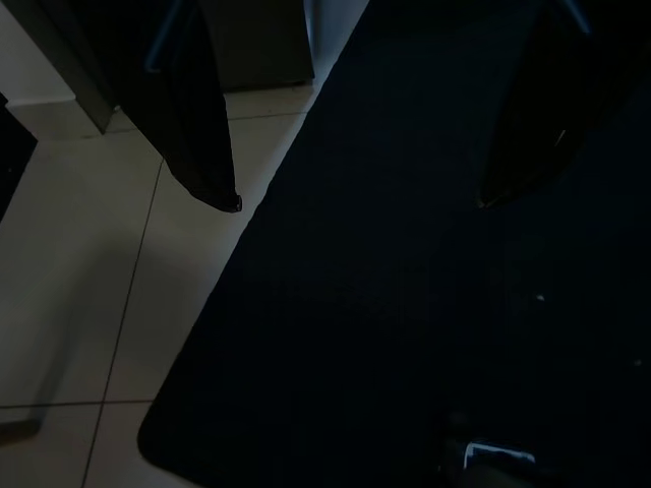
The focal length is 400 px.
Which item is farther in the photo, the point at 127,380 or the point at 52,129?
the point at 52,129

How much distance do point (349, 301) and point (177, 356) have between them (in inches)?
11.43

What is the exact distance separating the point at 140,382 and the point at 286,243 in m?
0.328

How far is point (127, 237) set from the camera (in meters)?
0.792

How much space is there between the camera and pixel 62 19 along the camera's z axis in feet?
2.538

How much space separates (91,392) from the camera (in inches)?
24.74

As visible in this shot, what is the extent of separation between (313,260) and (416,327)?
0.209 meters

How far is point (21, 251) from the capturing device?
80.8 cm

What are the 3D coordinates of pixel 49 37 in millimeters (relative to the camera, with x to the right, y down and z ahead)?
(-549, -417, 789)

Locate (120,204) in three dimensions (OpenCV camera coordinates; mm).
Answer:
(-429, -92, 832)

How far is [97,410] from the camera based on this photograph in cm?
61.2

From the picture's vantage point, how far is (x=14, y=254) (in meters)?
0.808

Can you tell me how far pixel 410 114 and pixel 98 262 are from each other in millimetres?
703

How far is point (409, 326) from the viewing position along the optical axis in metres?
0.633

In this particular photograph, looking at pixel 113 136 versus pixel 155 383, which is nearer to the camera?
pixel 155 383

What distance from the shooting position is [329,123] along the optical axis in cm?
88.6

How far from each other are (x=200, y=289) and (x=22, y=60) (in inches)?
23.51

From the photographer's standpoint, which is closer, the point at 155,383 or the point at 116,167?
the point at 155,383

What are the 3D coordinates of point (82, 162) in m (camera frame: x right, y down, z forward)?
(-0.550, -0.195, 0.901)

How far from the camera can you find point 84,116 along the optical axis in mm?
898

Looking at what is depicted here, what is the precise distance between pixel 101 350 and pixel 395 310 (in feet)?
1.617
